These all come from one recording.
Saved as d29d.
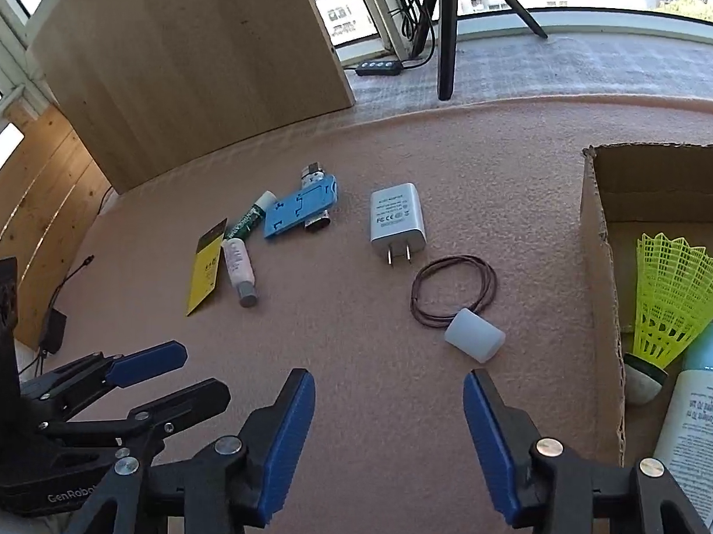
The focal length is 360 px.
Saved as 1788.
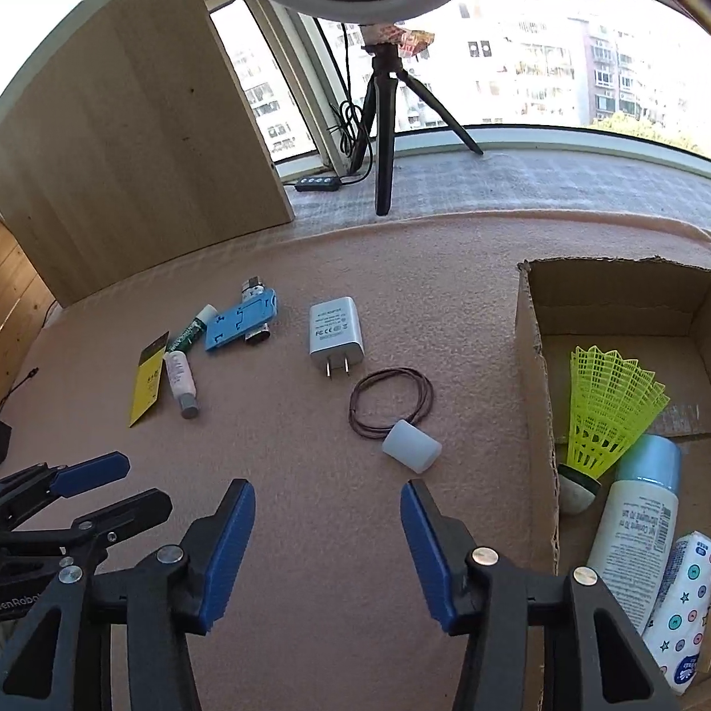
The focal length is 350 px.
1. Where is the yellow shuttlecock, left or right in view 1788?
Right.
